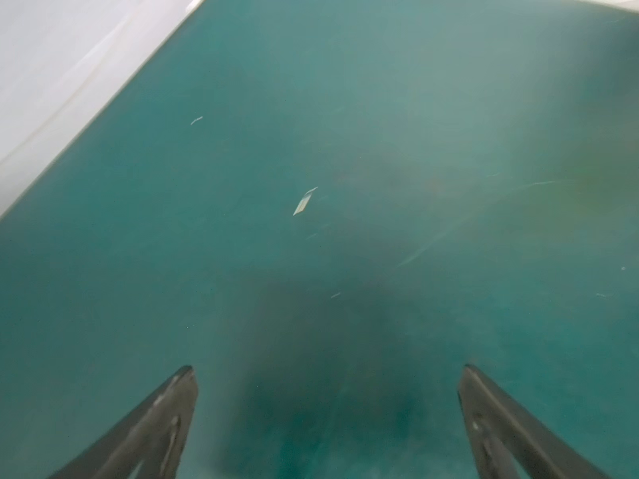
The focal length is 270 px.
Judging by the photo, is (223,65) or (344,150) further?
(223,65)

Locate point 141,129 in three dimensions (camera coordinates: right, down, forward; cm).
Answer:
(-12.7, -7.4, 19.4)

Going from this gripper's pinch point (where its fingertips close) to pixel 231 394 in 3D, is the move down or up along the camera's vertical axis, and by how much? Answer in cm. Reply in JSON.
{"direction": "down", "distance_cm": 2.1}

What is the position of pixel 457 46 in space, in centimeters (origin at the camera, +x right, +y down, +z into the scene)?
(11.7, -15.2, 21.9)

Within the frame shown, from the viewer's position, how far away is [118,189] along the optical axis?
0.577ft

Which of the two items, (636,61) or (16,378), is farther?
(636,61)

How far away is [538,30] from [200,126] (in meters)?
0.294

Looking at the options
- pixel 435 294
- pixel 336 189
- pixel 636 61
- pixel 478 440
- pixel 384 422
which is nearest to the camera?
pixel 478 440

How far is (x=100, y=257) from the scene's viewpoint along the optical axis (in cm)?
15.9

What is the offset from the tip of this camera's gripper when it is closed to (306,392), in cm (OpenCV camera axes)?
(-0.9, 2.0, 3.4)

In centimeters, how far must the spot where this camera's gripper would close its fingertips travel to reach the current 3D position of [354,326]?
4.7

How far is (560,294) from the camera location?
0.468 feet

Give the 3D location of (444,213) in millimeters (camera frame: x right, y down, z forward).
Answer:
(77, -15, 163)

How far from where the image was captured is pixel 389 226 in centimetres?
16.1

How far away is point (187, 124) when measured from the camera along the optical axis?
0.195m

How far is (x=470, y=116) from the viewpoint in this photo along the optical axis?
0.191 meters

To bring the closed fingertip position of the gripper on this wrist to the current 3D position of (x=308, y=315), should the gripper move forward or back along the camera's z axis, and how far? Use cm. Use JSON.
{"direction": "forward", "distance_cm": 4.7}

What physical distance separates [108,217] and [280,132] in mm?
119

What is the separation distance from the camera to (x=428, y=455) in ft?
0.392

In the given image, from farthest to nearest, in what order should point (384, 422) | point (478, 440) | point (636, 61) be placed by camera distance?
point (636, 61) > point (384, 422) > point (478, 440)

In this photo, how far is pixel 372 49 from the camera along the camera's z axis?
22.0 cm

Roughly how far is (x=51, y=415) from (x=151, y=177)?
126 millimetres

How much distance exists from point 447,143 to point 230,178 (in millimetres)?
149

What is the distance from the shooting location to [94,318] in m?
0.146

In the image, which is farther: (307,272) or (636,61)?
(636,61)

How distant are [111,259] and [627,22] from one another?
17.42 inches

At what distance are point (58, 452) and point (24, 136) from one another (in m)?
0.201
